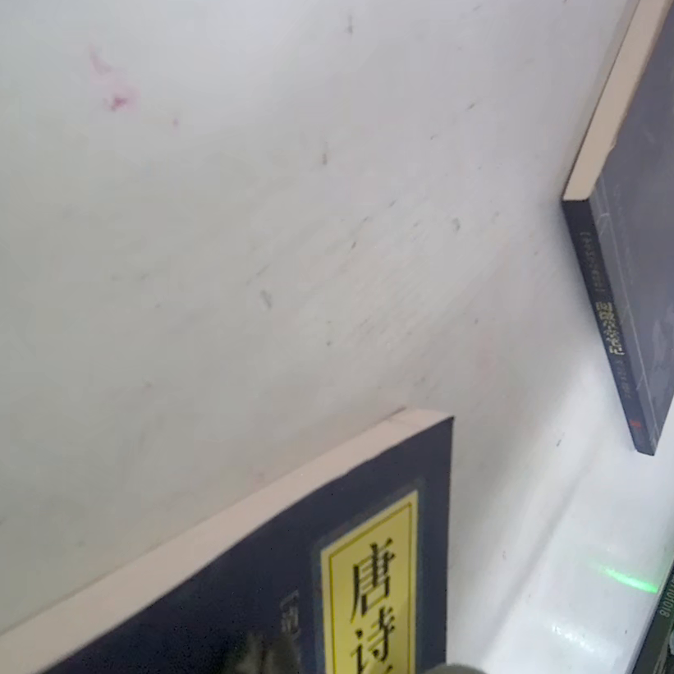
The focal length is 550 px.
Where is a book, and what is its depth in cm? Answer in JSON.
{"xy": [642, 198], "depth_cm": 20.1}
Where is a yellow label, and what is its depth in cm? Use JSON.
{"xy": [368, 564], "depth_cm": 11.2}
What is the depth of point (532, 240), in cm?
16.7
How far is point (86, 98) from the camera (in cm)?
7.3
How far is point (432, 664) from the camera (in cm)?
13.9
